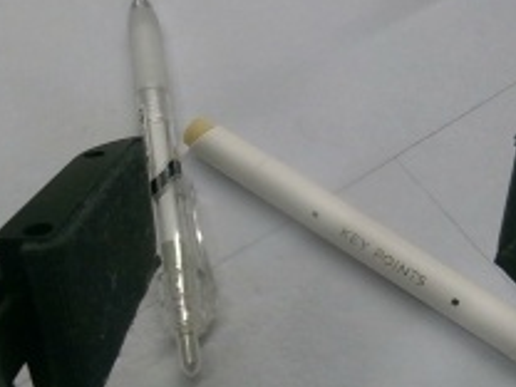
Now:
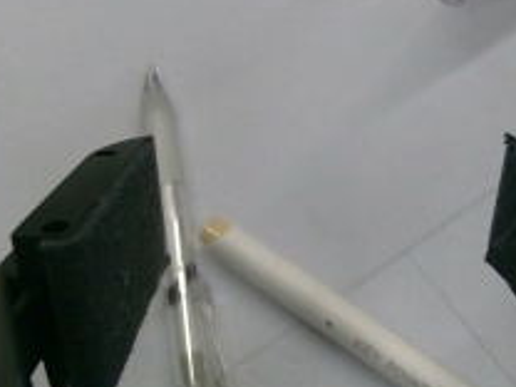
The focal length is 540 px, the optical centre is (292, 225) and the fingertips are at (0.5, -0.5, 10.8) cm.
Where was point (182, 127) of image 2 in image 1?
[168, 44]
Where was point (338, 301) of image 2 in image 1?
[329, 199]
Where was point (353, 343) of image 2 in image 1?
[341, 234]
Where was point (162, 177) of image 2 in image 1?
[147, 85]
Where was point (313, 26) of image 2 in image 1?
out of view
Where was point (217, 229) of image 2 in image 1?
[201, 129]
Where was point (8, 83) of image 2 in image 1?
out of view
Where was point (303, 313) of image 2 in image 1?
[290, 207]
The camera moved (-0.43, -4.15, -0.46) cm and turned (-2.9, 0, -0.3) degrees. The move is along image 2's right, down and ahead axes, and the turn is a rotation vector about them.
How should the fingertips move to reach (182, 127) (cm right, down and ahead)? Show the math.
Match in image 1: (168, 44)
Lens distortion: small
Corrected for the turn = (168, 44) rotated by (2.9, 0, 0.3) degrees = (167, 12)
Disparity in y = 12 - 127 = -115 px
Pixels from centre = 12 - 225 = -213 px
Depth = (focal length × move down - pixels from centre × move ahead) / disparity = (540 × (-4.15) - (-213) × (-0.46)) / (-115) = (-2241 - 97.98) / (-115) = -2338.98 / (-115) = 20.3 cm
Right of the camera = (x - centre x) × depth / focal length = (182 - 292) × 20.3 / 540 = -4.1 cm
Down from the camera = (y - centre y) × depth / focal length = (127 - 225) × 20.3 / 540 = -3.7 cm
Offset = (right, down, depth) - fingertips = (-4.1, -3.7, 20.3) - (0.5, -0.5, 10.8) = (-4.6, -3.2, 9.5) cm
Would the fingertips close on that exact spot? no
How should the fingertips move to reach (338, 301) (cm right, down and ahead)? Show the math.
Match in image 1: (329, 199)
Lens distortion: small
Corrected for the turn = (329, 199) rotated by (2.9, 0, 0.3) degrees = (329, 172)
Disparity in y = 172 - 301 = -129 px
Pixels from centre = 172 - 225 = -53 px
Depth = (focal length × move down - pixels from centre × move ahead) / disparity = (540 × (-4.15) - (-53) × (-0.46)) / (-129) = (-2241 - 24.38) / (-129) = -2265.38 / (-129) = 17.6 cm
Right of the camera = (x - centre x) × depth / focal length = (338 - 292) × 17.6 / 540 = 1.5 cm
Down from the camera = (y - centre y) × depth / focal length = (301 - 225) × 17.6 / 540 = 2.5 cm
Offset = (right, down, depth) - fingertips = (1.5, 2.5, 17.6) - (0.5, -0.5, 10.8) = (1.0, 3.0, 6.8) cm
Would the fingertips close on that exact spot? no
